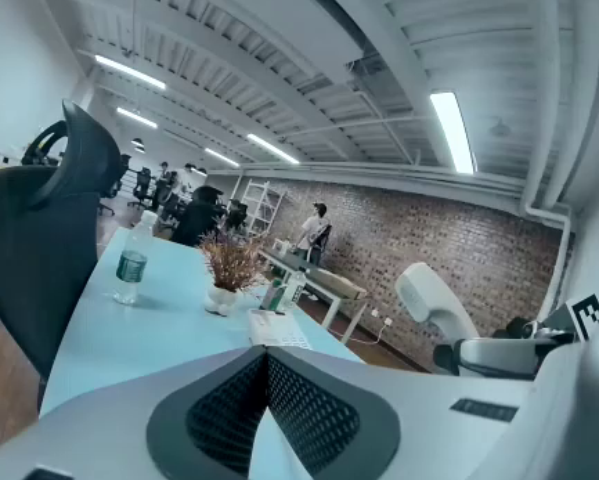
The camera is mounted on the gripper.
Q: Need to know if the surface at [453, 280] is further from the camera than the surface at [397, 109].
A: yes
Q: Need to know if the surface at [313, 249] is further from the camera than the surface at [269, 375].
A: yes
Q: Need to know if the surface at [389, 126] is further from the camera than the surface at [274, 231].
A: no
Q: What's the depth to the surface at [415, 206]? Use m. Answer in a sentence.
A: Looking through the camera, the surface at [415, 206] is about 3.50 metres away.
